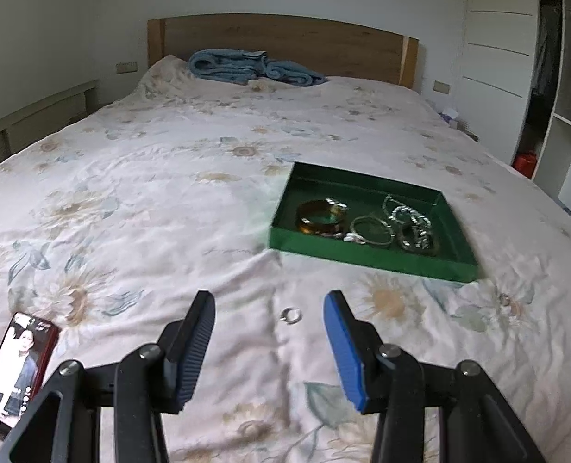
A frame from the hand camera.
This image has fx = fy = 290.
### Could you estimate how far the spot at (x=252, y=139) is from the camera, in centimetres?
about 70cm

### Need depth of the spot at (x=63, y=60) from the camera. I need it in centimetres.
about 109cm

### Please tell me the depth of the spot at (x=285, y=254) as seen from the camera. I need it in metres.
about 0.36m

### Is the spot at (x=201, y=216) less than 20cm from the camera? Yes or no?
no

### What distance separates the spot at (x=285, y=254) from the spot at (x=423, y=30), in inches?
about 85in

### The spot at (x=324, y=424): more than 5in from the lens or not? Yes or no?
yes

